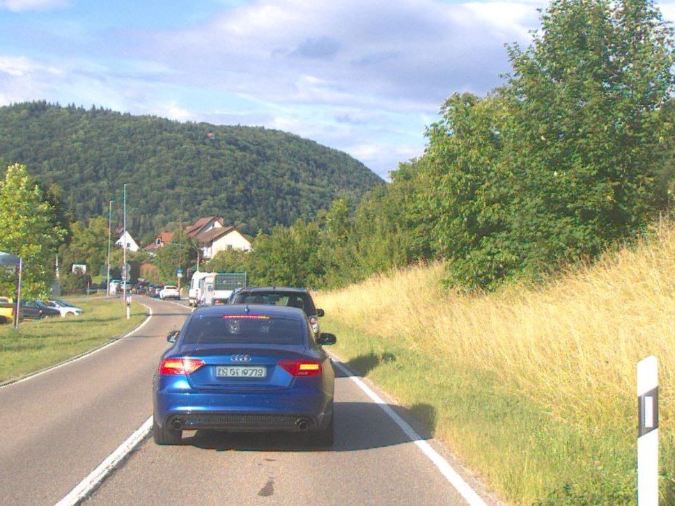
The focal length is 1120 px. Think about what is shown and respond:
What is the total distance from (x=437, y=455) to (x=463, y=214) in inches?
961

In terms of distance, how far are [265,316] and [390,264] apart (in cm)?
4601

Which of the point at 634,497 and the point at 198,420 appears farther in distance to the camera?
the point at 198,420

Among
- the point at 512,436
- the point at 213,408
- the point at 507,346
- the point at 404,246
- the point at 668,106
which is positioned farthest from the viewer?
the point at 404,246

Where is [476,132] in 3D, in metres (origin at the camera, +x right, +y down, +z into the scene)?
(4.45, -3.66, 36.01)

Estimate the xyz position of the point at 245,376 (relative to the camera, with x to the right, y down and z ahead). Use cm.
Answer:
(-86, 111, 1056)

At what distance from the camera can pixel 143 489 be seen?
877cm

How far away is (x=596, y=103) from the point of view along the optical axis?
25.9 meters

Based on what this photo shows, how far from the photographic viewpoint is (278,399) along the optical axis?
10.4m

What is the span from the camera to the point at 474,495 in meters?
9.01

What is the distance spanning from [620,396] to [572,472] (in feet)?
12.2

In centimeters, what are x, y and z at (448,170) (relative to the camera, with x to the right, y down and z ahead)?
(352, -249, 3546)

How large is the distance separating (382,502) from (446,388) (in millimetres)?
7601

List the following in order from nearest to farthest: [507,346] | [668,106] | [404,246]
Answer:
1. [507,346]
2. [668,106]
3. [404,246]

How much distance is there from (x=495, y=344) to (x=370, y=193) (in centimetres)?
5313

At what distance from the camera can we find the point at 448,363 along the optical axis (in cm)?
2073

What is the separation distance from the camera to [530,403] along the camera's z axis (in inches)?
530

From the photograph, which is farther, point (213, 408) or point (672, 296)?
point (672, 296)

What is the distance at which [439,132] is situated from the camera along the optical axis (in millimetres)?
36228

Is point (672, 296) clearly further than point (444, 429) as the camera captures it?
Yes

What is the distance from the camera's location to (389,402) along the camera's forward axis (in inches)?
641

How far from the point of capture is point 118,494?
8.64 m

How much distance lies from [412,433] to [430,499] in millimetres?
4083
